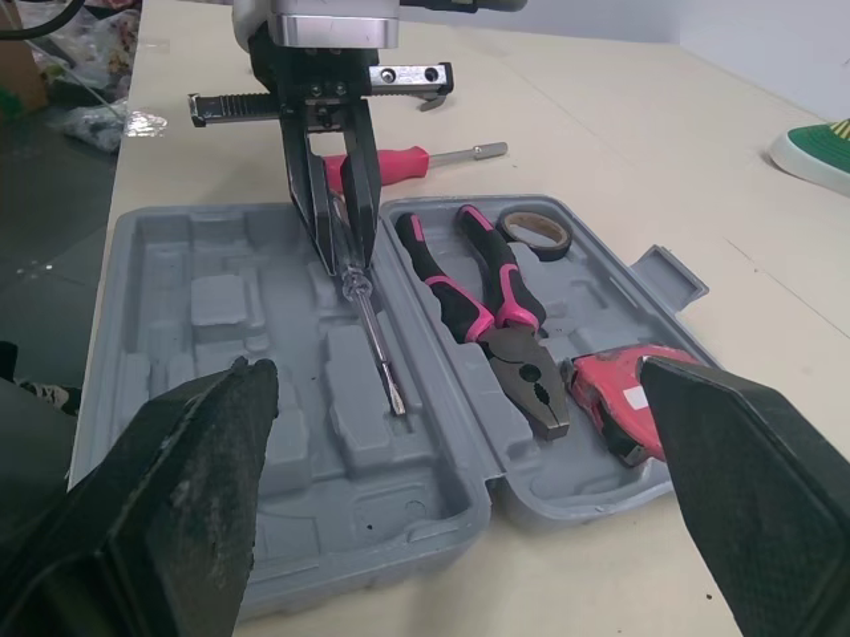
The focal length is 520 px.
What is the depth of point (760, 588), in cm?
6.6
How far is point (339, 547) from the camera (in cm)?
15.8
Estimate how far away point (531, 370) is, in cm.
21.7
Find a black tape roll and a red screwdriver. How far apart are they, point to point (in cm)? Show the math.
Black tape roll: at (538, 235), depth: about 30.6 cm
Red screwdriver: at (399, 162), depth: about 34.8 cm
Offset in the image plane: about 10.0 cm
Depth offset = 34.8 - 30.6 = 4.2 cm
Distance = sqrt(offset in the image plane^2 + depth offset^2) = sqrt(10.0^2 + 4.2^2) = 10.8 cm
